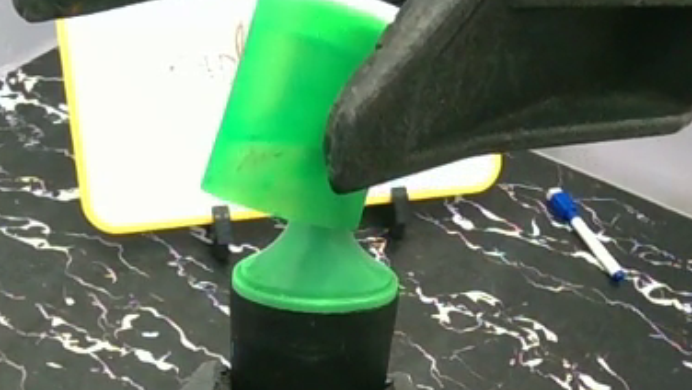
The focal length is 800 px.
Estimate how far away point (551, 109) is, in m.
0.129
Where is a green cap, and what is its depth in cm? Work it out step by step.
Pixel: (313, 34)
Edges: (276, 214), (340, 5)
Size in pixels = √((340 − 276)² + (214 − 5)²) = 219 px
Actual size ≈ 3.1 cm
Depth = focal length × actual size ÷ size in pixels = 800 × 3.1 ÷ 219 = 11.3 cm
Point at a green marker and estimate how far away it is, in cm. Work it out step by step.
Pixel: (313, 291)
Edges: (232, 292), (396, 283)
Size in pixels = √((396 − 232)² + (292 − 283)²) = 164 px
Actual size ≈ 2.6 cm
Depth = focal length × actual size ÷ size in pixels = 800 × 2.6 ÷ 164 = 12.7 cm
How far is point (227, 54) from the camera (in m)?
0.610
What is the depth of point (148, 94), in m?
0.598
